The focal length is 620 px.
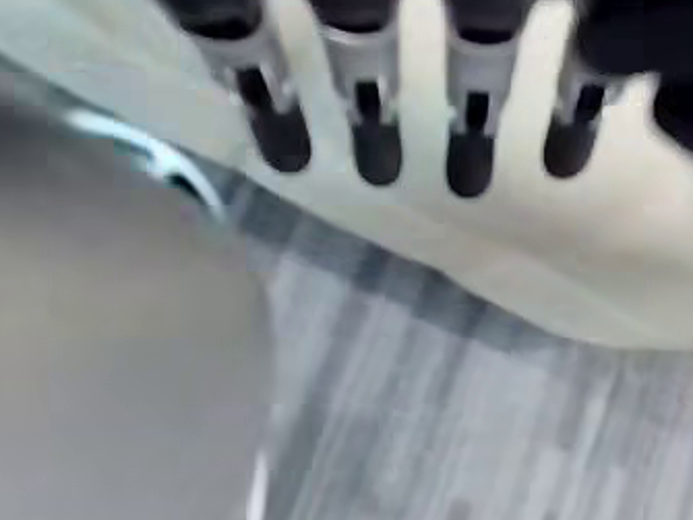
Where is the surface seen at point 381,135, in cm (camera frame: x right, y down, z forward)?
(1.2, -4.0, 20.8)

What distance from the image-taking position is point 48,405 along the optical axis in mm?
115

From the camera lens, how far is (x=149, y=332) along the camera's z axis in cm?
13.6

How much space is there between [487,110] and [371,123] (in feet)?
0.123

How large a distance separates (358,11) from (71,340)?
7.6cm

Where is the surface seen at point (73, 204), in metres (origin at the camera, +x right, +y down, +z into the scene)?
(-0.047, -0.009, 0.123)

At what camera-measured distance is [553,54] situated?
0.919ft

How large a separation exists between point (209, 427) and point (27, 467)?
0.049 meters

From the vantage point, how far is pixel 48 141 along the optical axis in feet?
0.403

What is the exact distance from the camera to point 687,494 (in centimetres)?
70.2

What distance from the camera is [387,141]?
8.33 inches

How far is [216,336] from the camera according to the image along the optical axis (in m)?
0.158

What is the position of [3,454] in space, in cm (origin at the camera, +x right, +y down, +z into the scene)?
(-5.4, 3.2, 10.9)

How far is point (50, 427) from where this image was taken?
115mm

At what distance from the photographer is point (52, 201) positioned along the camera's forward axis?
0.118 metres
